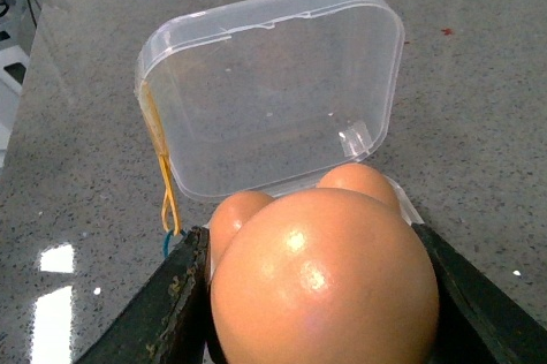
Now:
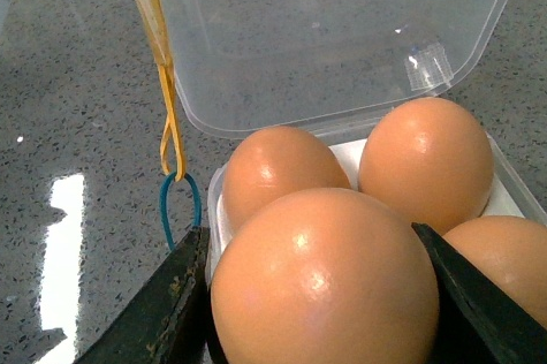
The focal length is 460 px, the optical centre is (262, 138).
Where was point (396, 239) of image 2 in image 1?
on the gripper
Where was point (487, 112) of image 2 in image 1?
[413, 166]
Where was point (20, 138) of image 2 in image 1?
[40, 212]
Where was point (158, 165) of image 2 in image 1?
[156, 226]
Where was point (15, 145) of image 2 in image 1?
[37, 218]
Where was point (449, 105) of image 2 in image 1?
[363, 168]
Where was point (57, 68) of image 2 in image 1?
[66, 151]
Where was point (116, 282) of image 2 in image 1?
hidden
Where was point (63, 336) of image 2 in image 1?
out of view
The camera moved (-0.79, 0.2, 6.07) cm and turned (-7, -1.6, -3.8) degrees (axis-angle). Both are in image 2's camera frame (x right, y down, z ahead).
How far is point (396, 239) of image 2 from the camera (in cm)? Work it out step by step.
In image 1: it moves with the camera, so can't triangulate
Depth by eye ≈ 7.8 cm
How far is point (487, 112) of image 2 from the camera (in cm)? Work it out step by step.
In image 1: (413, 166)
Lens distortion: small
With the camera's turn undone = (413, 166) rotated by (7, 1.6, 3.8) degrees = (427, 120)
Disparity in x = 427 - 487 = -60 px
Pixels from centre = 427 - 262 = 165 px
Depth = (focal length · move right - pixels from centre · move ahead) / disparity = (460 · (-0.79) - 165 · 6.07) / (-60) = (-363.4 - 1001.55) / (-60) = -1364.95 / (-60) = 22.7 cm
